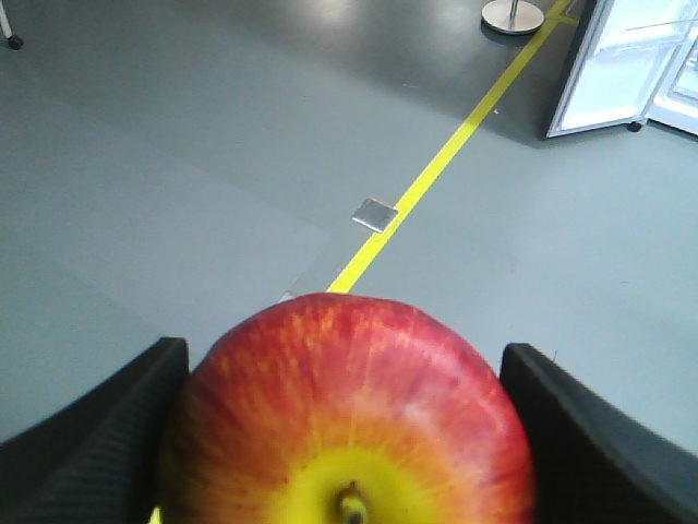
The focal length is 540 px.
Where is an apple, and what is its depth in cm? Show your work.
Position in the image: (338, 408)
Edges: (173, 408), (514, 408)
Size in pixels = 514 - 173 = 341 px
True size ≈ 6.5 cm
Depth = focal length * true size / size in pixels = 540 * 6.5 / 341 = 10.3 cm
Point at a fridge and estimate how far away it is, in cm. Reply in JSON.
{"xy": [630, 66], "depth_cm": 172.3}
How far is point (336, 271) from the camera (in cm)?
159.5
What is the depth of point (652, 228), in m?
1.679
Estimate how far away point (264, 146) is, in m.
1.951
